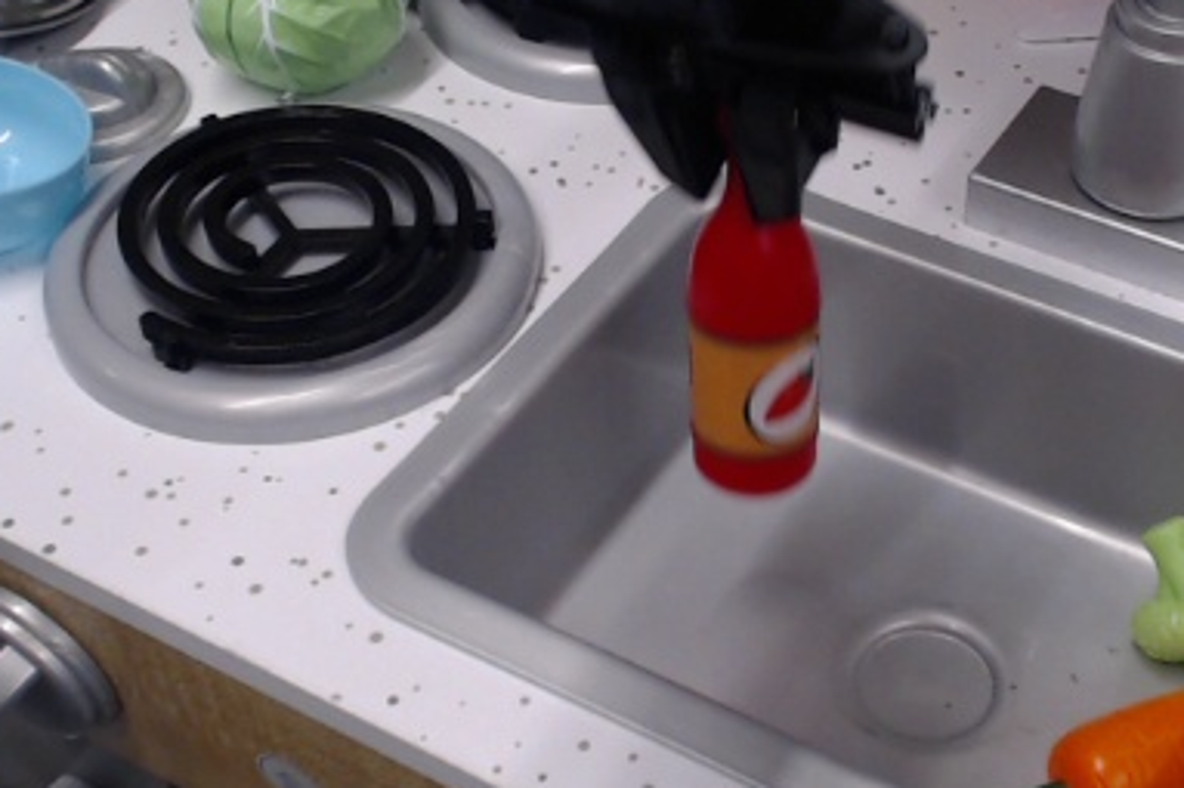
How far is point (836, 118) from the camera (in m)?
0.407
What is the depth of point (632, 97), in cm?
41.8
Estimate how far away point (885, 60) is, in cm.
38.0
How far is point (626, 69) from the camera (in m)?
0.410
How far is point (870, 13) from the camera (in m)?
0.386
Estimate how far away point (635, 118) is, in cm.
42.6
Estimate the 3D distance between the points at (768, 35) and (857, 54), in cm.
2.0
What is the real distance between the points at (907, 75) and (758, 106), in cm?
3.3
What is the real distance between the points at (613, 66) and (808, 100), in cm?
4.4
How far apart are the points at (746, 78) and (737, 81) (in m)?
0.007
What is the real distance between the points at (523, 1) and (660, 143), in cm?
4.4
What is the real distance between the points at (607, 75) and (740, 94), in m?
0.032
